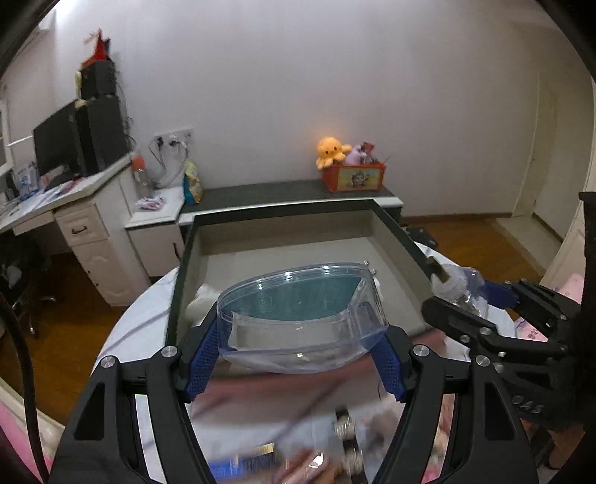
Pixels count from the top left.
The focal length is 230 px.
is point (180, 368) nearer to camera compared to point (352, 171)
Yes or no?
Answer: yes
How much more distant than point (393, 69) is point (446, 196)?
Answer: about 62.8 centimeters
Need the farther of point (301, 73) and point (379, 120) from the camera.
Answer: point (379, 120)
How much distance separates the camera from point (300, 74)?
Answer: about 95.6 centimeters
